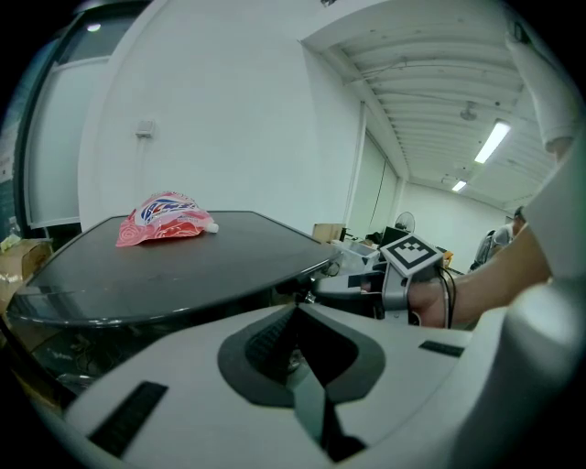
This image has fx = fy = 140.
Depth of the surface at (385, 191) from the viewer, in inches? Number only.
113.5
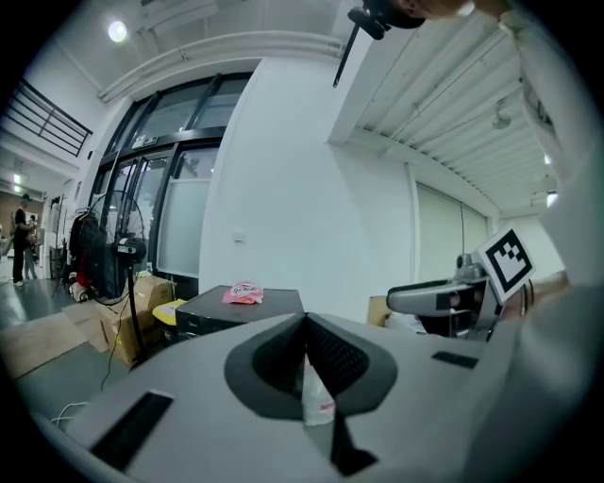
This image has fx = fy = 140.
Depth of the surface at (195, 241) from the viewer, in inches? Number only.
58.2
